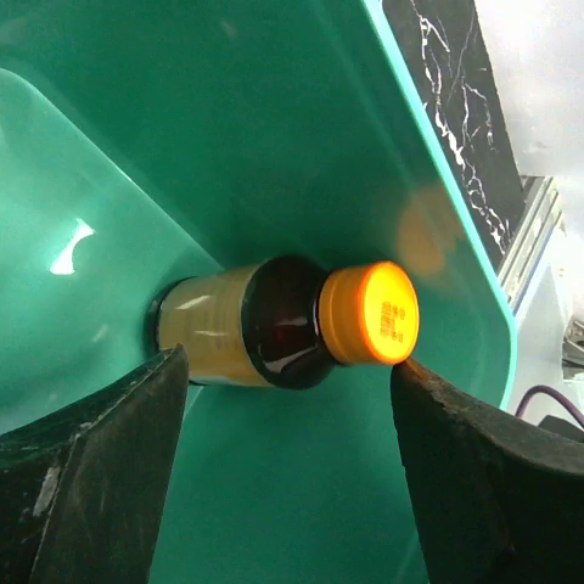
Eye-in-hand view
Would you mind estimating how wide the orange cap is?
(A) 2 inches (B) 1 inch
(B) 1 inch
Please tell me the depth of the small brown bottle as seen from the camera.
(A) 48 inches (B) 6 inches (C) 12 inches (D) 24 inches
(B) 6 inches
